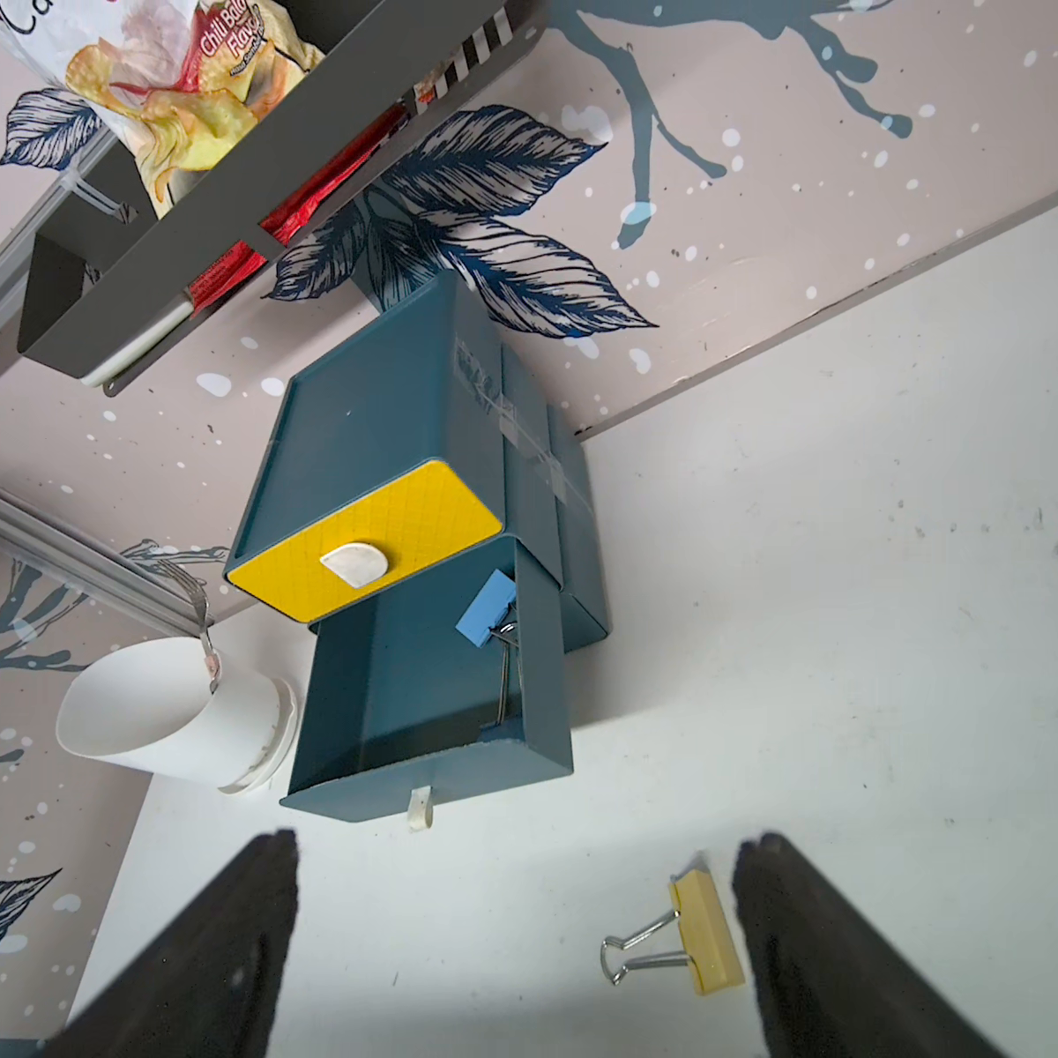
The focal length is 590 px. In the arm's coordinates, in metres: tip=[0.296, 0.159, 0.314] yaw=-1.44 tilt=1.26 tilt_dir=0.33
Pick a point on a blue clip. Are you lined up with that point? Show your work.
Blue clip: at (488, 607)
Spot straight below the gripper: (848, 1025)
Error right in the image: about -0.151 m
Error up in the image: about 0.222 m
Image right, in the arm's axes = (cos(yaw), sin(yaw)) = (cos(-1.44), sin(-1.44)) = (0.130, -0.991)
Image up, in the arm's axes = (-sin(yaw), cos(yaw)) = (0.991, 0.130)
Move = error right * image right + error up * image up = -0.151 * (0.130, -0.991) + 0.222 * (0.991, 0.130) = (0.200, 0.179) m
Goal = tip + move = (0.296, 0.159) + (0.200, 0.179) = (0.496, 0.338) m
Distance to move = sqrt(0.200^2 + 0.179^2) = 0.268 m
Lined up (within 0.02 m)? 0.268 >= 0.02, so no
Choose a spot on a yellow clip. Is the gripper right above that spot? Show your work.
Yellow clip: at (711, 957)
Spot straight below the gripper: (848, 1025)
Error right in the image: about -0.057 m
Error up in the image: about 0.028 m
Image right, in the arm's axes = (cos(yaw), sin(yaw)) = (cos(-1.44), sin(-1.44)) = (0.130, -0.991)
Image up, in the arm's axes = (-sin(yaw), cos(yaw)) = (0.991, 0.130)
Move = error right * image right + error up * image up = -0.057 * (0.130, -0.991) + 0.028 * (0.991, 0.130) = (0.020, 0.060) m
Goal = tip + move = (0.296, 0.159) + (0.020, 0.060) = (0.316, 0.219) m
Distance to move = sqrt(0.020^2 + 0.060^2) = 0.063 m
Lined up (within 0.02 m)? 0.063 >= 0.02, so no
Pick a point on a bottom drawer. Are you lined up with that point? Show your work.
Bottom drawer: at (399, 714)
Spot straight below the gripper: (848, 1025)
Error right in the image: about -0.241 m
Error up in the image: about 0.174 m
Image right, in the arm's axes = (cos(yaw), sin(yaw)) = (cos(-1.44), sin(-1.44)) = (0.130, -0.991)
Image up, in the arm's axes = (-sin(yaw), cos(yaw)) = (0.991, 0.130)
Move = error right * image right + error up * image up = -0.241 * (0.130, -0.991) + 0.174 * (0.991, 0.130) = (0.141, 0.261) m
Goal = tip + move = (0.296, 0.159) + (0.141, 0.261) = (0.437, 0.420) m
Distance to move = sqrt(0.141^2 + 0.261^2) = 0.297 m
Lined up (within 0.02 m)? 0.297 >= 0.02, so no
